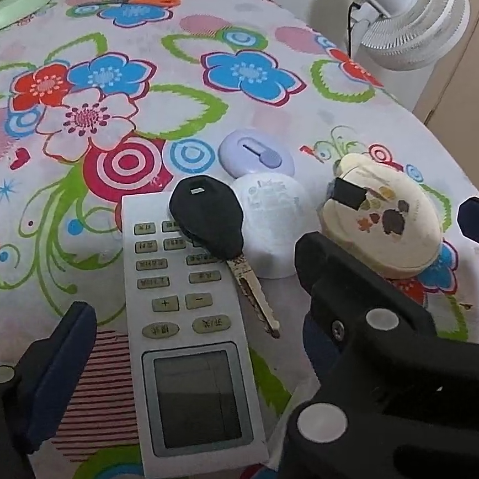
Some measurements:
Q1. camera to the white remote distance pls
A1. 0.103 metres

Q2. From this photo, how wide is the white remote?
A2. 0.042 metres

